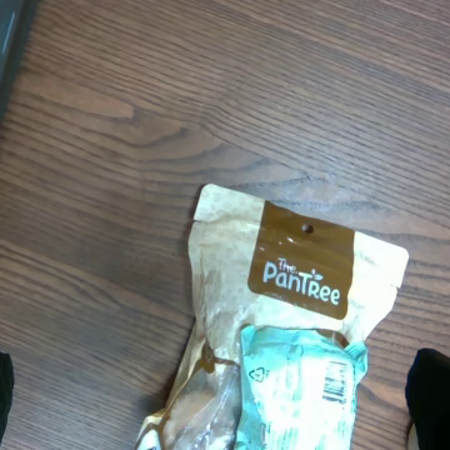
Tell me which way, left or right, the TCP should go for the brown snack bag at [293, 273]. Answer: right
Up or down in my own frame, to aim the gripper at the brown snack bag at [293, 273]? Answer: down
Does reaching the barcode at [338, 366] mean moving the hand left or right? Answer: right
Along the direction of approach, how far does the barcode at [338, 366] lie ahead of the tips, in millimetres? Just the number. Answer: 107
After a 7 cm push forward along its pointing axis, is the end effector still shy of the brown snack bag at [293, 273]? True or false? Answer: true
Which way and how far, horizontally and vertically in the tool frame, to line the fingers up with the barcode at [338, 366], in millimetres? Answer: right by 81, then down by 107
